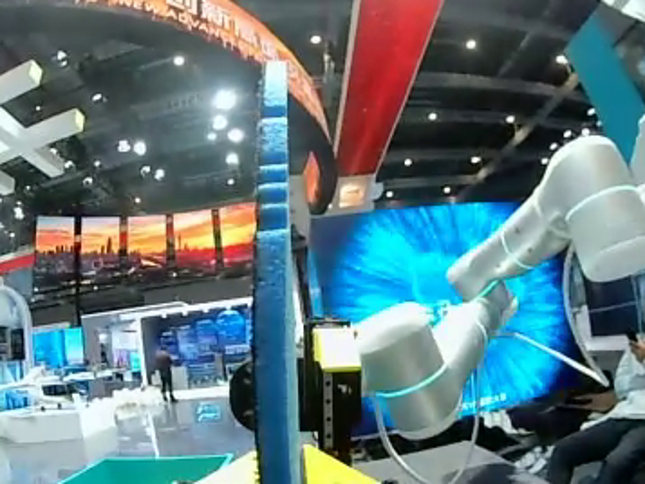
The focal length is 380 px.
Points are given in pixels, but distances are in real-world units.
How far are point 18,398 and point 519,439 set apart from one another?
656.4 centimetres

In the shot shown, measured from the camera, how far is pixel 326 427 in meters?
0.274

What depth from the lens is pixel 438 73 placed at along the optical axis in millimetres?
5422

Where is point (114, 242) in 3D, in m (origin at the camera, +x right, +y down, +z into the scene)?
(-4.070, -0.117, 6.777)

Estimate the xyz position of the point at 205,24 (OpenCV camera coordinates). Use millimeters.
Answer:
(-1356, -2722, 3976)

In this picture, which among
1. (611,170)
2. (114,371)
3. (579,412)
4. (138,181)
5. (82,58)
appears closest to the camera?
(611,170)

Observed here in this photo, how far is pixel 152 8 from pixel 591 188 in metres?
4.322

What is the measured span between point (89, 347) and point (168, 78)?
501.6 centimetres

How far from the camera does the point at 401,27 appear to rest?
3.985 metres

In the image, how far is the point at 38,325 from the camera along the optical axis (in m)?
5.872

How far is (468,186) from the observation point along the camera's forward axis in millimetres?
7775

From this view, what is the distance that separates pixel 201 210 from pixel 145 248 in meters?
1.325

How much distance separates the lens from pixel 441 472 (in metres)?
0.744

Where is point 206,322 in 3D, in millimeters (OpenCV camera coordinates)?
(-2143, 1449, 6741)

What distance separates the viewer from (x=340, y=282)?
251.0 centimetres

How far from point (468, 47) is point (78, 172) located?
267.47 inches

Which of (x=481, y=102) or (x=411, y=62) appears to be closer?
(x=411, y=62)

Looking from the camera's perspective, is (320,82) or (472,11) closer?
(472,11)

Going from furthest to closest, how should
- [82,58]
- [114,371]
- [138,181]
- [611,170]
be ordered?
[138,181] → [114,371] → [82,58] → [611,170]

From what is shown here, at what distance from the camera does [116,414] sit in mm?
5049

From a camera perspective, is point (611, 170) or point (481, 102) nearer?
point (611, 170)

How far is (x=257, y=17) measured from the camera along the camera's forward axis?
4.352m

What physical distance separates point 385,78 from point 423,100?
57.58 inches
